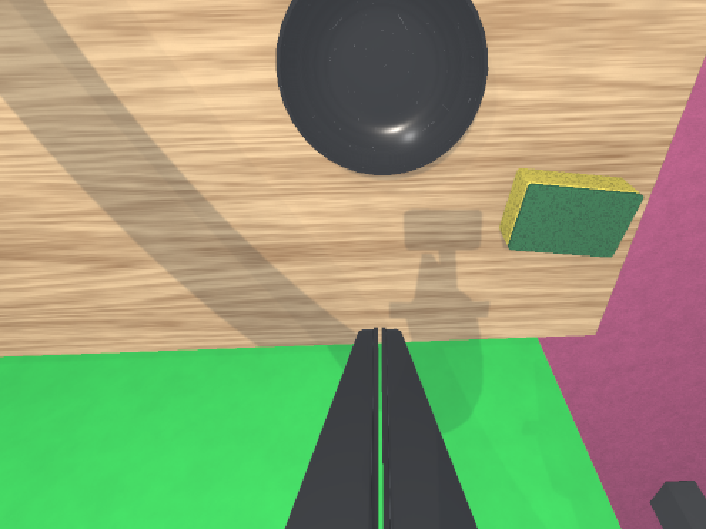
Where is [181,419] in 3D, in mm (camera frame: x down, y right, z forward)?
(243, -265, 674)

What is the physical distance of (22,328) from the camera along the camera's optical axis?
1.743 feet

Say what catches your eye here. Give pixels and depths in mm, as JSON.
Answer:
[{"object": "bowl", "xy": [381, 62], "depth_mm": 318}, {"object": "sponge", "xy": [568, 213], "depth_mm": 352}]

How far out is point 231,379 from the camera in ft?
2.383

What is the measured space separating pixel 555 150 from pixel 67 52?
41.9 cm

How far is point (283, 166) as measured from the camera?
0.383 meters

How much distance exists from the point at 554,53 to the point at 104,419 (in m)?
0.789

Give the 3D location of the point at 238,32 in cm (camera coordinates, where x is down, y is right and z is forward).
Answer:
(-18.2, -8.8, 31.6)

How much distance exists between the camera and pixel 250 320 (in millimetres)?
509

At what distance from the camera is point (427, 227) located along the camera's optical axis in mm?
416

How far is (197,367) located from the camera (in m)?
0.756

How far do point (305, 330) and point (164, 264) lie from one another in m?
0.177

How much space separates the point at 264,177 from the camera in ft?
1.283

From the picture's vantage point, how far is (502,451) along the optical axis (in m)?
0.578
